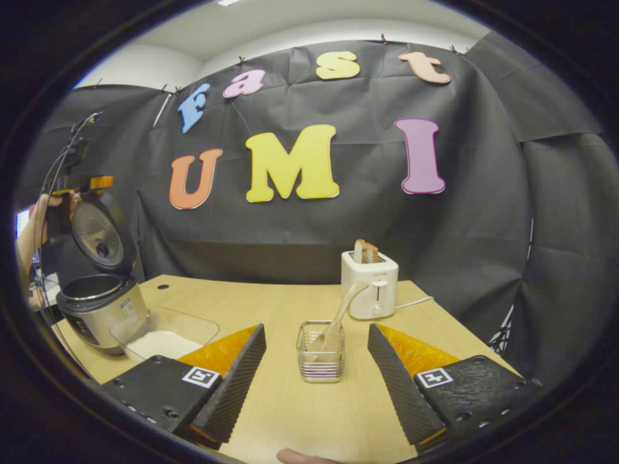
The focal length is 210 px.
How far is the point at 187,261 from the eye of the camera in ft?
2.934

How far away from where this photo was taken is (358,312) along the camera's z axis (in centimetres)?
48.1

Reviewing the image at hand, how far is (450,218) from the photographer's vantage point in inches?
24.13

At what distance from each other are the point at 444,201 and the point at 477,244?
0.703ft

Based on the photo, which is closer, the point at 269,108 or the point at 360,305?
the point at 360,305

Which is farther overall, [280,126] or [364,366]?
[280,126]

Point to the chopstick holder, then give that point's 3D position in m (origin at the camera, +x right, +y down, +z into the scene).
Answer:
(322, 353), at (0.017, 0.193, 0.254)

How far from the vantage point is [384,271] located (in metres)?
0.466

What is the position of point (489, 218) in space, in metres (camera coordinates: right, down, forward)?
(0.631, -0.074, 0.549)

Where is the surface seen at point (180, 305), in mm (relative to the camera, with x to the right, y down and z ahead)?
(-438, 266, 580)

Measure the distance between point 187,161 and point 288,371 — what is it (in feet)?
3.469

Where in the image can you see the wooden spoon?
(338, 319)

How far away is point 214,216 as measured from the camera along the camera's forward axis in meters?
0.829

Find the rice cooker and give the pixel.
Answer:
[99, 309]

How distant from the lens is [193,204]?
2.813 feet

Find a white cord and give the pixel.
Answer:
[418, 301]

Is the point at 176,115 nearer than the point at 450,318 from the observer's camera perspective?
No

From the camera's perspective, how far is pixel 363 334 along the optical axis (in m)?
0.416

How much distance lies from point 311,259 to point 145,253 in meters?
0.962

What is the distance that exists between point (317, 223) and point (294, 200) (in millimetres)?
126

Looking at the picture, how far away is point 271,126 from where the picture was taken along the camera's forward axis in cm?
75.1

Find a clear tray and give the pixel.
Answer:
(169, 345)
